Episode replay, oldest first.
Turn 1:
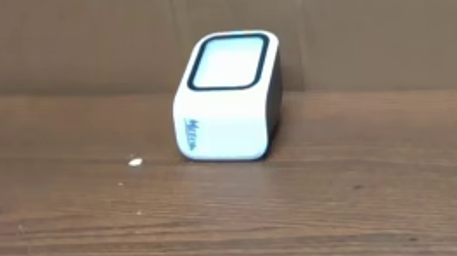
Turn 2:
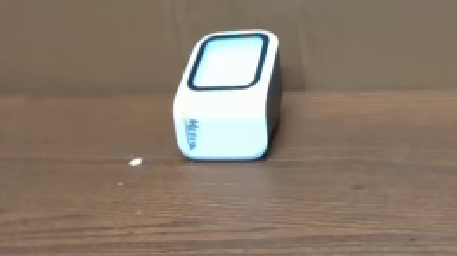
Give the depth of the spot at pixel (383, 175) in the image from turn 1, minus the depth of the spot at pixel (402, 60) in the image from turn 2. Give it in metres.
-0.133 m
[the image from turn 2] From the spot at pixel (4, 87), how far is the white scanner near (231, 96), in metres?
0.449 m
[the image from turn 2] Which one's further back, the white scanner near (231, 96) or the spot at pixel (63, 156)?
The spot at pixel (63, 156)
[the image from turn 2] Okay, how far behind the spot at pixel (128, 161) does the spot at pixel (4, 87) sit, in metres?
0.259 m
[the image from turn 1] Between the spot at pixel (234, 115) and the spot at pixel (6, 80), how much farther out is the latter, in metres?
0.310 m
